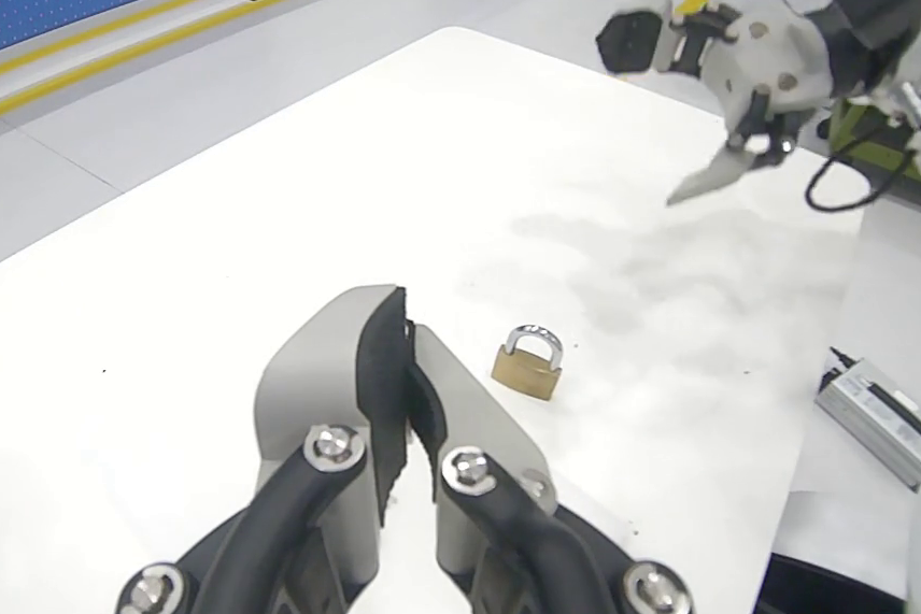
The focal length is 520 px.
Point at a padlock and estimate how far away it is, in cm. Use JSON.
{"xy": [529, 366], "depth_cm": 34.6}
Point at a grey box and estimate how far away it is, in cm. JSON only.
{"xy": [879, 416], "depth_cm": 110.5}
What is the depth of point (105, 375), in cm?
35.8
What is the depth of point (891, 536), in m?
0.578
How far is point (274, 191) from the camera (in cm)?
49.6
